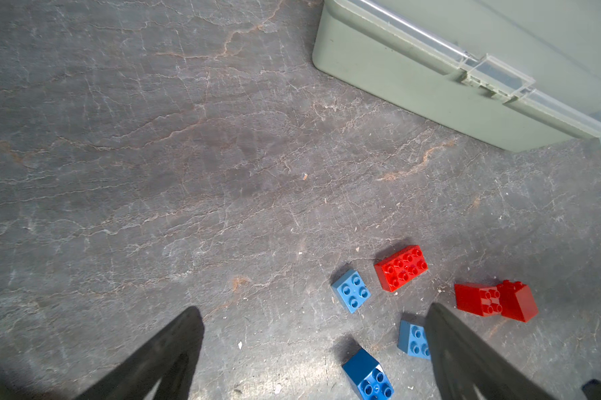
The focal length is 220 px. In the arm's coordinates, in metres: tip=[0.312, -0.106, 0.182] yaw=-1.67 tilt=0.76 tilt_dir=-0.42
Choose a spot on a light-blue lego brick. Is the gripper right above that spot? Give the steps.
Light-blue lego brick: pixel (413, 342)
Going straight down, the gripper lands at: (268, 279)
Error right in the image ≈ 0.174 m
Error up in the image ≈ -0.071 m
Image right, in the arm's axes = (cos(yaw), sin(yaw)) = (cos(-1.67), sin(-1.67)) = (-0.099, -0.995)
Image up, in the arm's axes = (-sin(yaw), cos(yaw)) = (0.995, -0.099)
Move = error right * image right + error up * image up = 0.174 * (-0.099, -0.995) + (-0.071) * (0.995, -0.099) = (-0.088, -0.166) m
Target = tip + move = (0.312, -0.106) + (-0.088, -0.166) = (0.224, -0.272) m
Length of the move = sqrt((-0.088)^2 + (-0.166)^2) = 0.188 m
Lined up (within 0.02 m)? 0.188 >= 0.02, so no
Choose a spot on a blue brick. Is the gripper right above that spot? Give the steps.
Blue brick: pixel (353, 293)
Going straight down, the gripper lands at: (268, 279)
Error right in the image ≈ 0.094 m
Error up in the image ≈ -0.016 m
Image right, in the arm's axes = (cos(yaw), sin(yaw)) = (cos(-1.67), sin(-1.67)) = (-0.099, -0.995)
Image up, in the arm's axes = (-sin(yaw), cos(yaw)) = (0.995, -0.099)
Move = error right * image right + error up * image up = 0.094 * (-0.099, -0.995) + (-0.016) * (0.995, -0.099) = (-0.025, -0.092) m
Target = tip + move = (0.312, -0.106) + (-0.025, -0.092) = (0.287, -0.198) m
Length of the move = sqrt((-0.025)^2 + (-0.092)^2) = 0.095 m
Lined up (within 0.02 m)? 0.095 >= 0.02, so no
